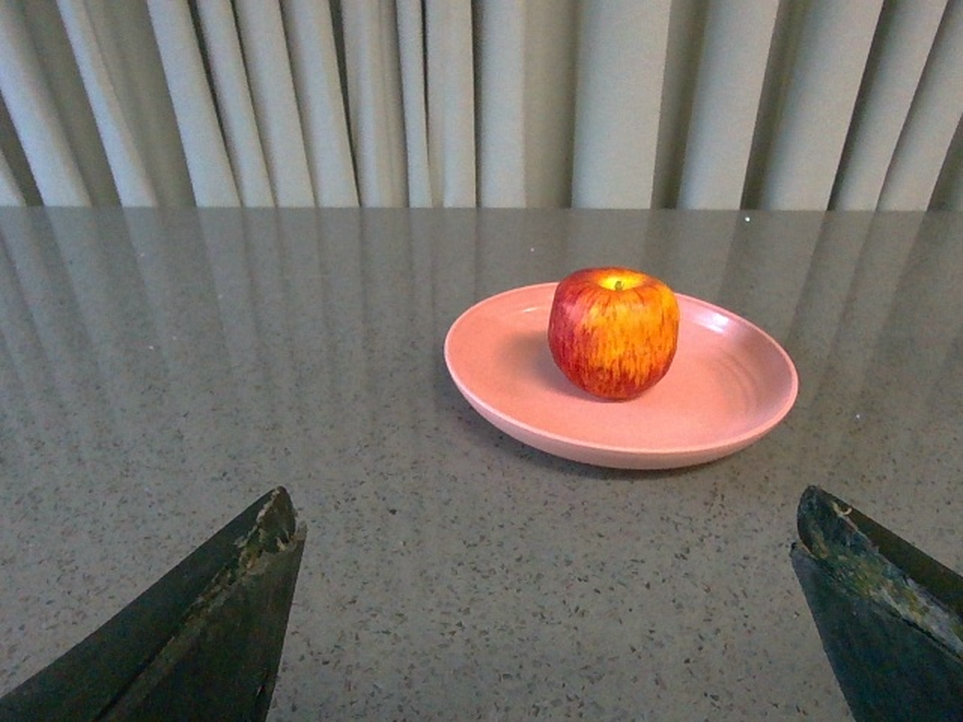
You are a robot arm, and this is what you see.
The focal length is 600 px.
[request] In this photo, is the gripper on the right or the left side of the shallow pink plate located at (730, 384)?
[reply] left
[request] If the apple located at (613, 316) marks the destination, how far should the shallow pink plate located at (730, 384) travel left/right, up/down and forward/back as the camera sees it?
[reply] left by 3in, up by 1in, back by 2in
